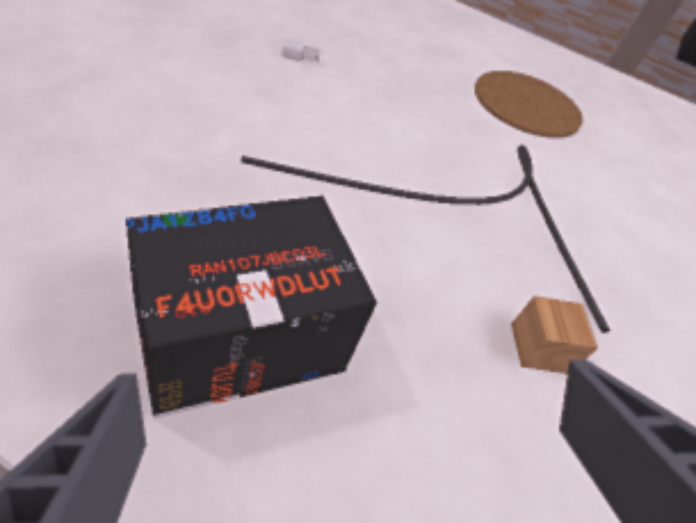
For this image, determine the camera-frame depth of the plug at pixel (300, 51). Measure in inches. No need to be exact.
~17 in.
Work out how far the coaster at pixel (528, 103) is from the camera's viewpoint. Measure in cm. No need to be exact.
~48 cm.
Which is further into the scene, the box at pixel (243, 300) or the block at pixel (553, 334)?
The block.
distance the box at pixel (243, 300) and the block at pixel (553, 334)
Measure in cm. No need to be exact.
~16 cm.
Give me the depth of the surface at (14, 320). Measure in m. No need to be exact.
~0.24 m.
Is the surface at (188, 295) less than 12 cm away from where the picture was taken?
No.
